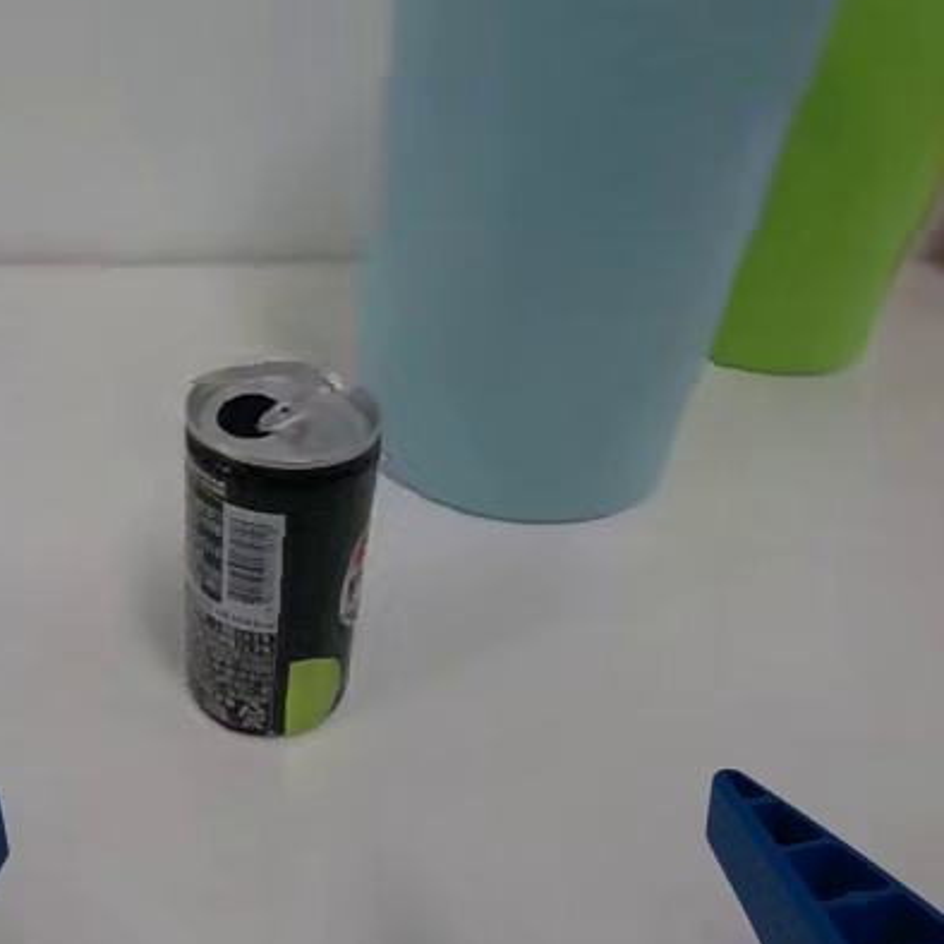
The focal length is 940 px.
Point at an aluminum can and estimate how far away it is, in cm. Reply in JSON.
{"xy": [281, 549], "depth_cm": 24.7}
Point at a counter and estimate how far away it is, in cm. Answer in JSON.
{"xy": [34, 489], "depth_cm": 39.3}
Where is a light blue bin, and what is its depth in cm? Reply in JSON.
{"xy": [585, 178], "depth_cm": 31.3}
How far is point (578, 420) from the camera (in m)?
0.372
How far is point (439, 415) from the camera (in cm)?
38.6
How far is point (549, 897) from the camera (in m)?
0.251
